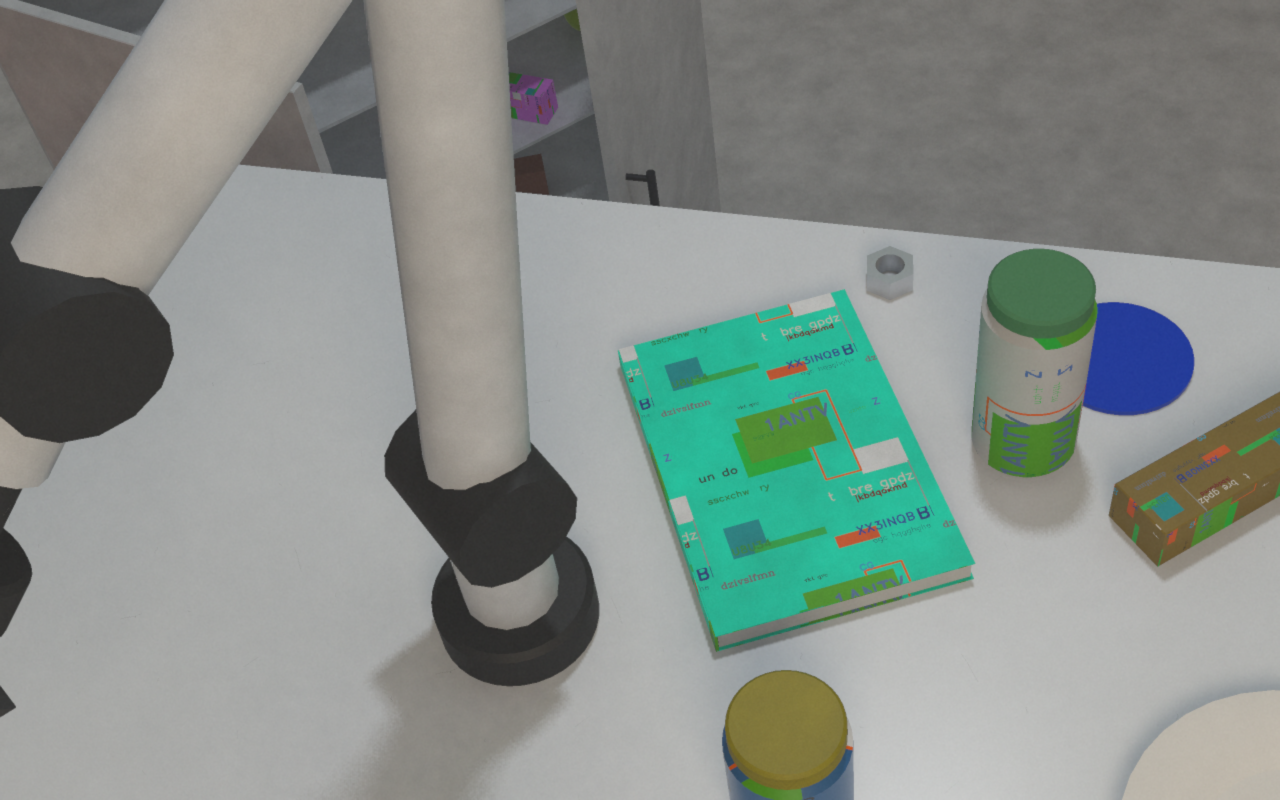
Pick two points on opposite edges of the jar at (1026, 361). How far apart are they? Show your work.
Real size ≈ 6.4 cm
Edges: (977, 353), (1087, 371)
Size in pixels = sqrt((1087 - 977)^2 + (371 - 353)^2) = 111 px
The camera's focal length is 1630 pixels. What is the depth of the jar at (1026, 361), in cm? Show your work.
Distance from the camera = focal length * real size / size in pixels = 1630 * 6.4 / 111 = 94.0 cm
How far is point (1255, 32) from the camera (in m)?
2.63
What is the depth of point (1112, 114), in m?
2.54
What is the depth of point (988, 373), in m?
0.98
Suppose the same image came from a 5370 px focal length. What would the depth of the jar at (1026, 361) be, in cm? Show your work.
Distance from the camera = focal length * real size / size in pixels = 5370 * 6.4 / 111 = 309.6 cm
